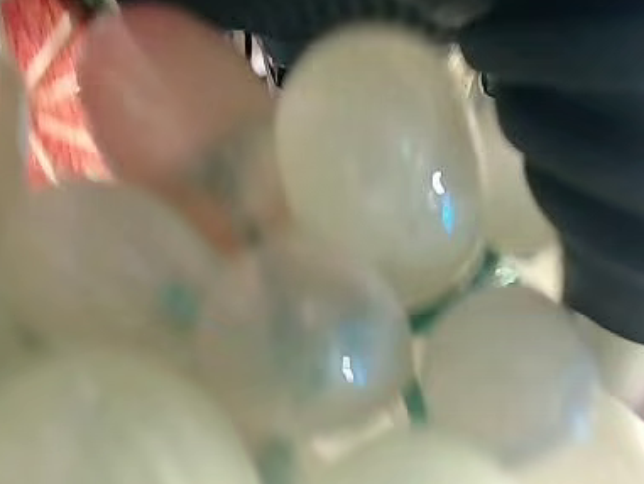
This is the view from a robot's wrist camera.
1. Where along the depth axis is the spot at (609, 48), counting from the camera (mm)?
46 millimeters.
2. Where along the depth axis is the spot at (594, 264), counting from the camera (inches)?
2.4 inches.
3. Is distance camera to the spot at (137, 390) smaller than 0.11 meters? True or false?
True.
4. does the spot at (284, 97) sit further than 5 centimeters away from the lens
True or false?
True.
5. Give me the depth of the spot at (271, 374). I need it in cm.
6.4 centimeters.
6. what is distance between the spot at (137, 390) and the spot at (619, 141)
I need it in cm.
5.8 centimeters.
